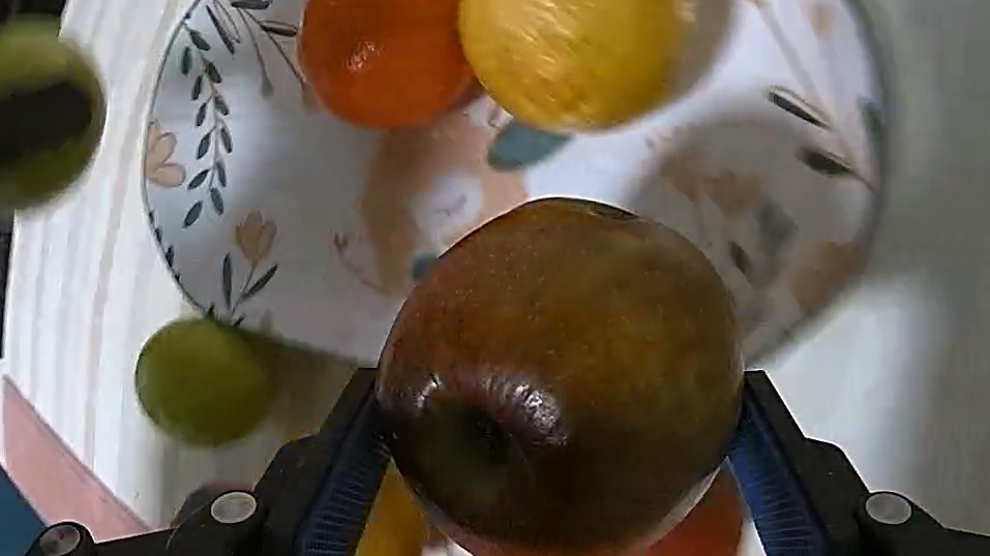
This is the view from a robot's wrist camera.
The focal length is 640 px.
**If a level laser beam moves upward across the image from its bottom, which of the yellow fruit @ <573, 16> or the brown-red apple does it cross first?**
The brown-red apple

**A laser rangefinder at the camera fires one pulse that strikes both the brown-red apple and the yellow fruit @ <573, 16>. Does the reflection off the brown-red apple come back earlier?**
Yes

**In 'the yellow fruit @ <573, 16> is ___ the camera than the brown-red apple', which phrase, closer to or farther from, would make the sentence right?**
Farther from

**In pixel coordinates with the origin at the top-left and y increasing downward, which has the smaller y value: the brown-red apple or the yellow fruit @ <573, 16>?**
The yellow fruit

